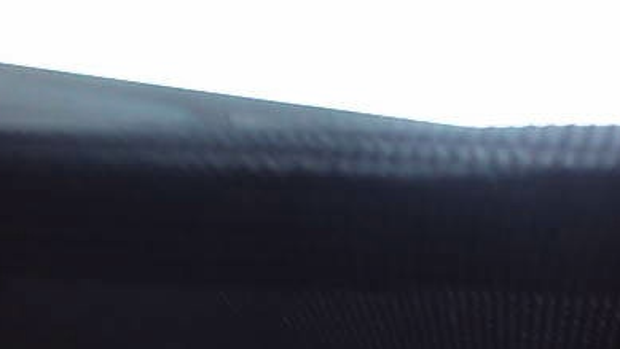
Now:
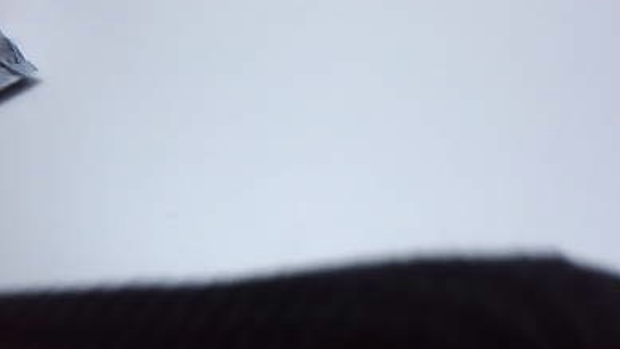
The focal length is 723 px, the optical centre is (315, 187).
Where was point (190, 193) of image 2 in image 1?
out of view
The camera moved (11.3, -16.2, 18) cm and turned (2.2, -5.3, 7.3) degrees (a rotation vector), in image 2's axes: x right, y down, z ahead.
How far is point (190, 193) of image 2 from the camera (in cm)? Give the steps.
Same point in image 1: out of view, so can't triangulate
Depth ~ 47.7 cm
